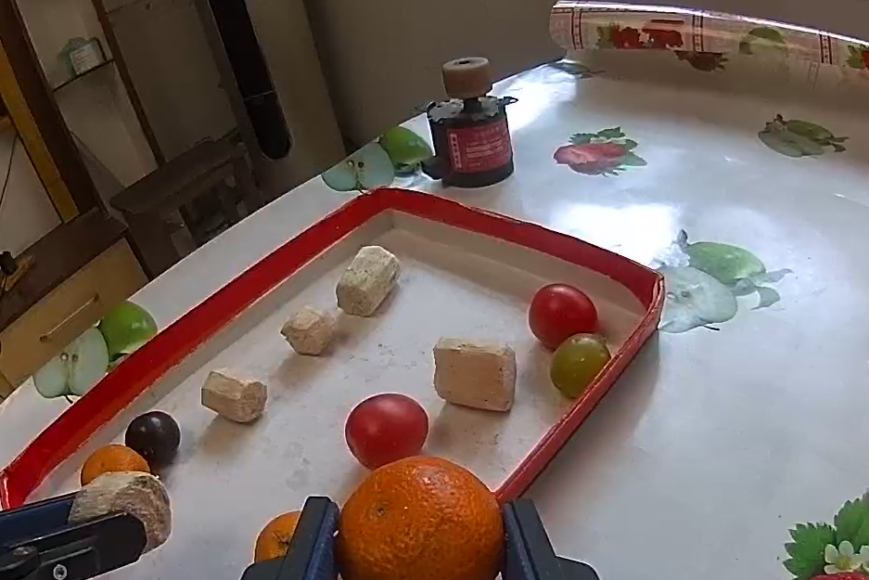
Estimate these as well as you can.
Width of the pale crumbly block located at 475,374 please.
35 mm
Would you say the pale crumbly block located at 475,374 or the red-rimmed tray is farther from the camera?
The red-rimmed tray
